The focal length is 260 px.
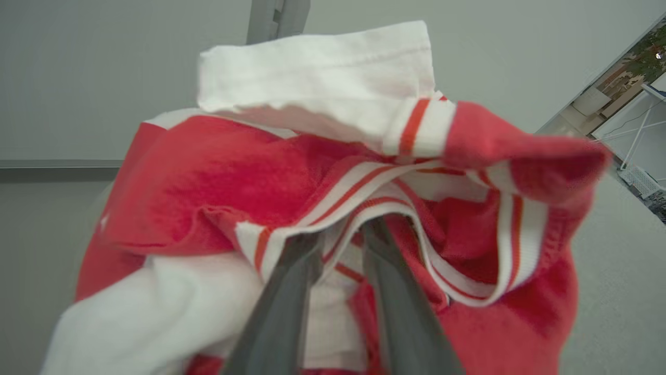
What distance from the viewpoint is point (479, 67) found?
577 millimetres

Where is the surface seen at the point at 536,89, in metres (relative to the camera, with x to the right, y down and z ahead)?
(0.578, -0.277, 0.708)

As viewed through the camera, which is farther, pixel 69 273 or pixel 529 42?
pixel 529 42

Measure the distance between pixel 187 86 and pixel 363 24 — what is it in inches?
11.87

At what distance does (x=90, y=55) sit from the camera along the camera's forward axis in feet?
1.047

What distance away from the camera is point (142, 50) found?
1.108 feet

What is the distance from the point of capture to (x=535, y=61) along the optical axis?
621 mm

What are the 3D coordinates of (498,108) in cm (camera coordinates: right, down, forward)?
(47.0, -22.1, 71.4)

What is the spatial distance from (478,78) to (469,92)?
0.037m

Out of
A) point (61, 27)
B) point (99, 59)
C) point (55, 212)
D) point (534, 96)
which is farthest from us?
point (534, 96)

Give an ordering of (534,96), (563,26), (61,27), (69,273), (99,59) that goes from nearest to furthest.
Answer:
(61,27), (99,59), (69,273), (563,26), (534,96)

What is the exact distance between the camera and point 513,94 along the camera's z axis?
69.2cm

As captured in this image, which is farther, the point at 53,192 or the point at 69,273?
the point at 53,192

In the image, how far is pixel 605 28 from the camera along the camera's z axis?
0.611 metres

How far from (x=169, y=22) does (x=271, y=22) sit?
135 mm

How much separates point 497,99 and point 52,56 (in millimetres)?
895

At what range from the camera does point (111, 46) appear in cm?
32.1

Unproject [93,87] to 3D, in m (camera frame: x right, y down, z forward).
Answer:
(-0.341, -0.142, 0.348)

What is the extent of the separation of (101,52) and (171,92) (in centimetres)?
9.4

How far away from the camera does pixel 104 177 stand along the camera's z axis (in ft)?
1.610

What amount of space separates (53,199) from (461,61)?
2.767 feet

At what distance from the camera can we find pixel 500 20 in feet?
1.623

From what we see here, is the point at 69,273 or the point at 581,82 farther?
the point at 581,82
